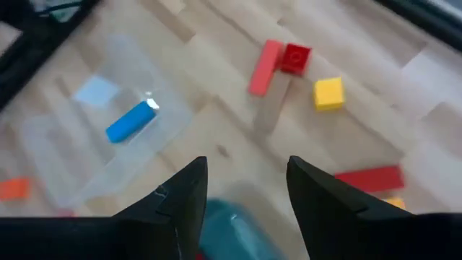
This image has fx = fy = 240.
The real width of the red cube near [295, 58] is roughly 3.3cm.
The z-distance from the camera to the red cube near [295, 58] is 29.7cm.
The yellow cube near [328, 92] and the red bar near [265, 66] differ in depth, and the closer of them is the yellow cube.
The actual distance between the yellow cube near [328, 92] and the red cube near [295, 58] is close to 6.4cm.
